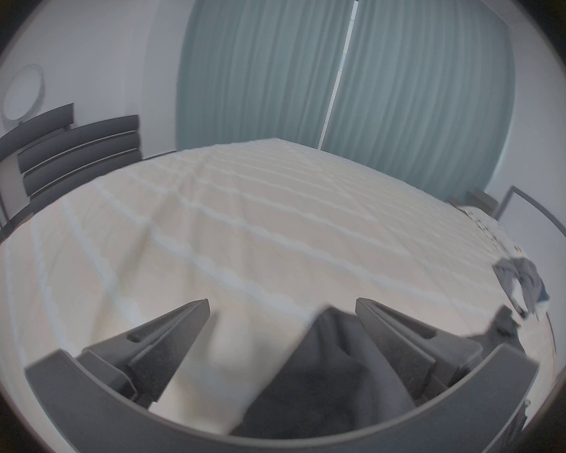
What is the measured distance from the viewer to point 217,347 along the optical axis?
0.089 metres

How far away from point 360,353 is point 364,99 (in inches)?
55.67

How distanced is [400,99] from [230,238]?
1461 mm

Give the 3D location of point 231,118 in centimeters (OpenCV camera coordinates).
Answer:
(-47.6, -99.7, 126.3)

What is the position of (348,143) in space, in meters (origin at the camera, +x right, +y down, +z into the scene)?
(0.513, -0.650, 1.115)

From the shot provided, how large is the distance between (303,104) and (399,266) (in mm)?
1324

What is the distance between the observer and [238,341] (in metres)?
0.096

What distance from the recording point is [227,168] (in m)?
0.355

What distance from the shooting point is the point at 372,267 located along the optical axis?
181mm

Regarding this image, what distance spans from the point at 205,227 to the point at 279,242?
9.1cm

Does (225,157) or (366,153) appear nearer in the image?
(225,157)

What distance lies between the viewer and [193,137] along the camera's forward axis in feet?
4.826

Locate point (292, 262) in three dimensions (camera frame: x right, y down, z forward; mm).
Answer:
(10, 38, 166)

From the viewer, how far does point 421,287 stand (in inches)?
6.43

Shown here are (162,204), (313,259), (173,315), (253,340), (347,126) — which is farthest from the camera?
(347,126)

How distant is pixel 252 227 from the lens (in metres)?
0.199

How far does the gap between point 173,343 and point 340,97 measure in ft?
4.698

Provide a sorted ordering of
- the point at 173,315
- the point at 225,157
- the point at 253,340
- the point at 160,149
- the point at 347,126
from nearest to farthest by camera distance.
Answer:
the point at 173,315
the point at 253,340
the point at 225,157
the point at 347,126
the point at 160,149

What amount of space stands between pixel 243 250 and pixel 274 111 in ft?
4.527

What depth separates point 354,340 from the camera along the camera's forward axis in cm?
9.9

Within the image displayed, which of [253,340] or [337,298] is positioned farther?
[337,298]

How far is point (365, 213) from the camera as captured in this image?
30.3 cm

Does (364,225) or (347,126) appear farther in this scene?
(347,126)
